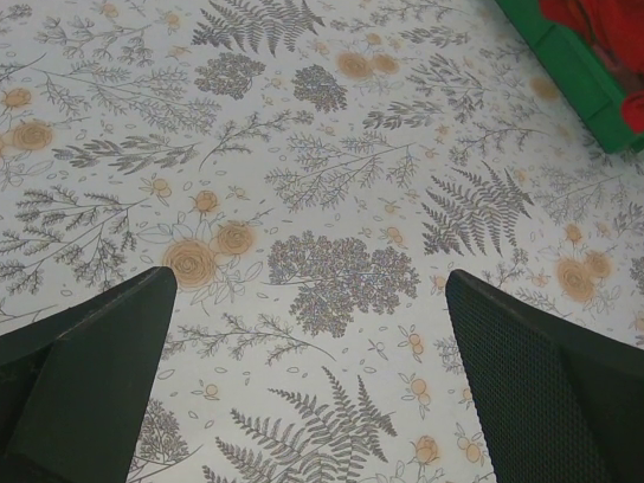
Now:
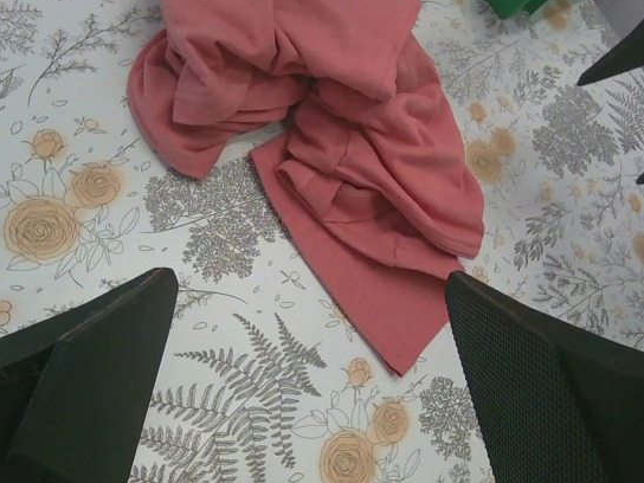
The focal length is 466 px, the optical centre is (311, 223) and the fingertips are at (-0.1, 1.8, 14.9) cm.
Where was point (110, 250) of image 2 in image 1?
[235, 291]
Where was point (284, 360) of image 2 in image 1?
[359, 419]
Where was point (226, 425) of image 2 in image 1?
[299, 464]
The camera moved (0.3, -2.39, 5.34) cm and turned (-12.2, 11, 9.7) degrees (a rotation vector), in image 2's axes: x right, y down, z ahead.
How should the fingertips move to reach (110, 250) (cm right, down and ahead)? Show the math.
In image 1: (235, 291)
Lens distortion: small
With the camera's turn undone = (235, 291) rotated by (12.2, -11, -9.7) degrees = (145, 212)
Disparity in y = 212 - 250 = -38 px
Pixels from centre = 212 - 223 = -11 px
Depth = (focal length * move down - pixels from centre * move ahead) / disparity = (466 * (-2.39) - (-11) * 5.34) / (-38) = (-1113.74 - (-58.74)) / (-38) = -1055 / (-38) = 27.8 cm
Right of the camera = (x - centre x) * depth / focal length = (110 - 311) * 27.8 / 466 = -12.0 cm
Down from the camera = (y - centre y) * depth / focal length = (250 - 223) * 27.8 / 466 = 1.6 cm
From the fingertips = (right, down, depth) - fingertips = (-12.0, 1.6, 27.8) - (-0.1, 1.8, 14.9) = (-11.9, -0.2, 12.9) cm
Between the fingers? no
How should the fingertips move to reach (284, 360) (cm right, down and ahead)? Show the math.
In image 1: (359, 419)
Lens distortion: small
With the camera's turn undone = (359, 419) rotated by (12.2, -11, -9.7) degrees = (291, 307)
Disparity in y = 307 - 360 = -53 px
Pixels from centre = 307 - 223 = 84 px
Depth = (focal length * move down - pixels from centre * move ahead) / disparity = (466 * (-2.39) - 84 * 5.34) / (-53) = (-1113.74 - 448.56) / (-53) = -1562.3 / (-53) = 29.5 cm
Right of the camera = (x - centre x) * depth / focal length = (284 - 311) * 29.5 / 466 = -1.7 cm
Down from the camera = (y - centre y) * depth / focal length = (360 - 223) * 29.5 / 466 = 8.7 cm
From the fingertips = (right, down, depth) - fingertips = (-1.7, 8.7, 29.5) - (-0.1, 1.8, 14.9) = (-1.6, 6.9, 14.6) cm
Between the fingers? no
